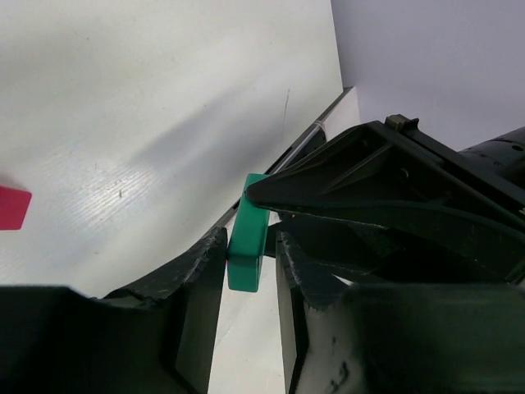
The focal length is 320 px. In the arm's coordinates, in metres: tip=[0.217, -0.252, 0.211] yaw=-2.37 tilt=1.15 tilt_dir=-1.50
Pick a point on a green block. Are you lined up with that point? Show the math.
Green block: pixel (250, 227)
Going straight down, the gripper lands at: (59, 203)
Error right in the picture ≈ 0.004 m
Error up in the picture ≈ 0.003 m
Picture right, in the arm's axes = (cos(yaw), sin(yaw)) = (cos(-2.37), sin(-2.37)) = (-0.717, -0.697)
Picture up, in the arm's axes = (-sin(yaw), cos(yaw)) = (0.697, -0.717)
Move = error right × picture right + error up × picture up = 0.004 × (-0.717, -0.697) + 0.003 × (0.697, -0.717) = (-0.001, -0.005) m
Goal = tip + move = (0.217, -0.252) + (-0.001, -0.005) = (0.216, -0.257) m
Distance to move = √((-0.001)² + (-0.005)²) = 0.005 m
Lined up (within 0.02 m)? 0.005 < 0.02, so yes
